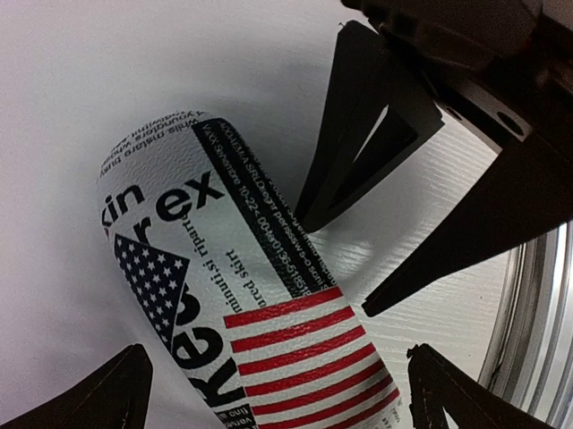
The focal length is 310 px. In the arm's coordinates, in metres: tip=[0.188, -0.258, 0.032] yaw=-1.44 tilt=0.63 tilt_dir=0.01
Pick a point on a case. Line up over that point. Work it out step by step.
Case: at (269, 339)
Spot straight below the gripper: (277, 367)
Error right in the image ~ -0.003 m
Error up in the image ~ 0.014 m
Image right, in the arm's axes = (cos(yaw), sin(yaw)) = (cos(-1.44), sin(-1.44)) = (0.130, -0.991)
Image up, in the arm's axes = (-sin(yaw), cos(yaw)) = (0.991, 0.130)
Move = error right * image right + error up * image up = -0.003 * (0.130, -0.991) + 0.014 * (0.991, 0.130) = (0.013, 0.005) m
Target = tip + move = (0.188, -0.258) + (0.013, 0.005) = (0.201, -0.253) m
Length of the move = sqrt(0.013**2 + 0.005**2) = 0.014 m
Lined up to begin with (within 0.02 m)? 0.014 < 0.02, so yes
